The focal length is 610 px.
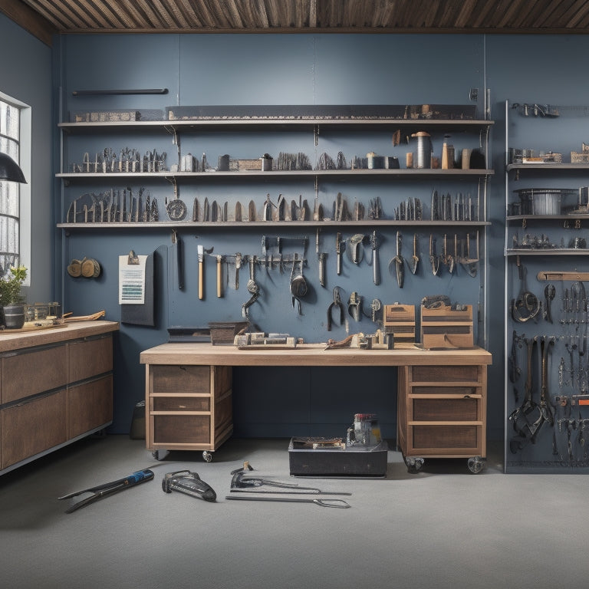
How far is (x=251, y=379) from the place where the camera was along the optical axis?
17.8ft

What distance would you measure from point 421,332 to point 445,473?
3.77ft

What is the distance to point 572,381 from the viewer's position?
15.4ft

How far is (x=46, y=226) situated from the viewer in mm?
5367

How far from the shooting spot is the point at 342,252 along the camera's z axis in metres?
5.33

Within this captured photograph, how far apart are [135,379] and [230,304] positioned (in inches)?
43.5

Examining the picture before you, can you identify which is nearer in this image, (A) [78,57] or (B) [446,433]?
(B) [446,433]

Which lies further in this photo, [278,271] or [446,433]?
[278,271]

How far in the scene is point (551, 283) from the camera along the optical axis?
4.79 metres

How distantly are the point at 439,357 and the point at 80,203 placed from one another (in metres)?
3.38

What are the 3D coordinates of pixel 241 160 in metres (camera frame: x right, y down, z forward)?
(-0.45, -1.15, 5.21)

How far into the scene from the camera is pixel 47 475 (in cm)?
431

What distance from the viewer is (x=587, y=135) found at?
5.14 meters

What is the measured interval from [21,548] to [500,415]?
3881mm

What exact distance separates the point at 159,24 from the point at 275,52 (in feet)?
3.37

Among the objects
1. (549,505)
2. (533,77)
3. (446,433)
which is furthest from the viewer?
(533,77)

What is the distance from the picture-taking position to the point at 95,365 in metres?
5.08

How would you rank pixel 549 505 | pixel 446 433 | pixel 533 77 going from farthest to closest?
pixel 533 77 > pixel 446 433 > pixel 549 505

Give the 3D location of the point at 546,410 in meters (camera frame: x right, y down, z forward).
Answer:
(1.94, 0.90, 4.70)

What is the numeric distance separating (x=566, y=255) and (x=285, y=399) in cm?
265

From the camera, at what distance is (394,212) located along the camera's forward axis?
5285 mm

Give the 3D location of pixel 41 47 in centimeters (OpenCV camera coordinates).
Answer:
(-219, -214, 528)

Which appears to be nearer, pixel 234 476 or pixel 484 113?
pixel 234 476
